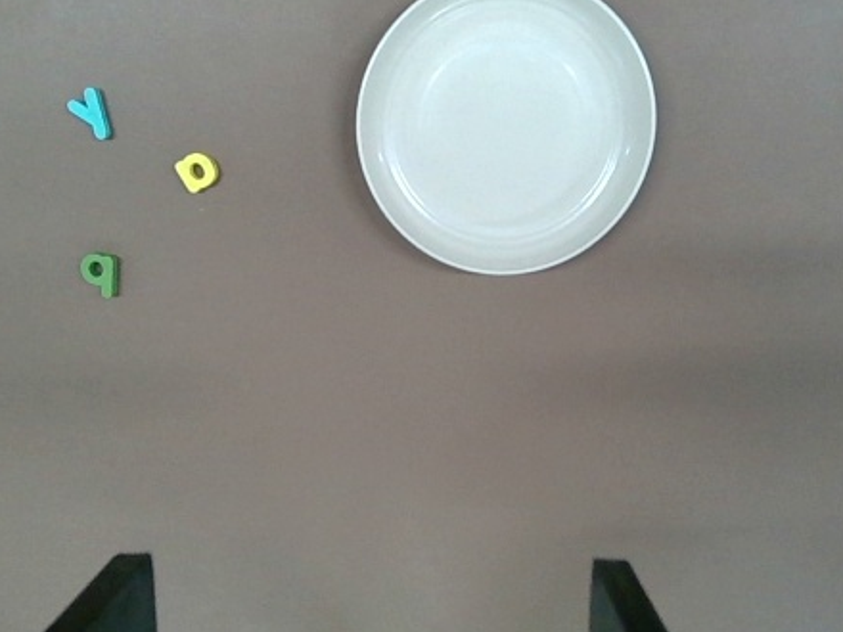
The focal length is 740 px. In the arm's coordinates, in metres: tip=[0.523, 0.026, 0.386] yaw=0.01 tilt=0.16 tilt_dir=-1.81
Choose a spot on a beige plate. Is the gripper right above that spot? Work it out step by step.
Beige plate: pixel (506, 123)
Going straight down, the gripper lands at: (427, 250)
Error right in the picture ≈ 0.055 m
Error up in the picture ≈ 0.085 m
Picture right, in the arm's axes = (cos(yaw), sin(yaw)) = (cos(0.01), sin(0.01)) = (1.000, 0.010)
Picture up, in the arm's axes = (-sin(yaw), cos(yaw)) = (-0.010, 1.000)
Move = error right · picture right + error up · picture up = 0.055 · (1.000, 0.010) + 0.085 · (-0.010, 1.000) = (0.054, 0.086) m
Goal = tip + move = (0.523, 0.026) + (0.054, 0.086) = (0.577, 0.112) m
Distance to move = √(0.054² + 0.086²) = 0.102 m
Lined up (within 0.02 m)? 0.102 ≥ 0.02, so no
